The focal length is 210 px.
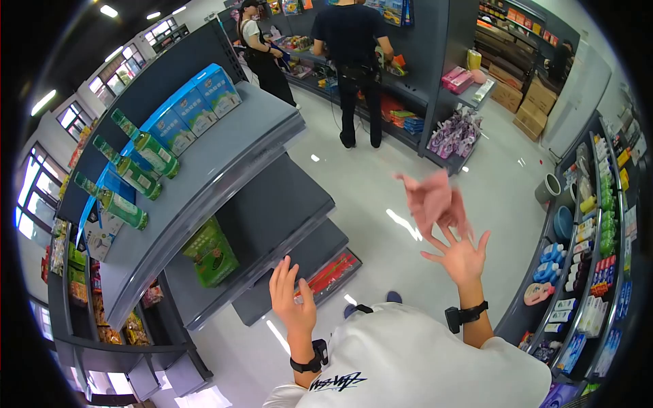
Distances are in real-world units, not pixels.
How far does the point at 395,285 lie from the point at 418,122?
151.2 cm

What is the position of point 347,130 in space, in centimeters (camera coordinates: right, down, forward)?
(11.9, -74.3, 187.7)

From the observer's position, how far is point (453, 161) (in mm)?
1753

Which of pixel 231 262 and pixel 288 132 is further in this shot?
pixel 231 262

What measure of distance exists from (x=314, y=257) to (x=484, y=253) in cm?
86.8

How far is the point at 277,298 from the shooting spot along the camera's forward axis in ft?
1.230

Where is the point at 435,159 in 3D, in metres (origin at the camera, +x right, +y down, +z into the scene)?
(0.975, -0.480, 1.817)

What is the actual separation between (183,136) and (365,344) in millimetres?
551

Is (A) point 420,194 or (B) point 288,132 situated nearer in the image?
(B) point 288,132

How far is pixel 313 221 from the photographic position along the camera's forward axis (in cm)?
59.8

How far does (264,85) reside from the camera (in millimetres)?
2302

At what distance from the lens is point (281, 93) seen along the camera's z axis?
240.5 centimetres

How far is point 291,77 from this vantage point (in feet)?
9.212

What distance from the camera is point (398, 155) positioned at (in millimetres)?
2022

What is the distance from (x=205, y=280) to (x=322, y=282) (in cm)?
97.3

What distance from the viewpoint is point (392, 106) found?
198.0 centimetres

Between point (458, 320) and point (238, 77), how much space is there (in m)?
0.847

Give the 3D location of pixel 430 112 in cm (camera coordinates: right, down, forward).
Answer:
(75.7, -76.8, 140.6)

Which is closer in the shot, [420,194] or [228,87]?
[228,87]

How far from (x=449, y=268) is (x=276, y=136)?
0.474 meters

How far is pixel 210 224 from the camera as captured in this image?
1.855ft
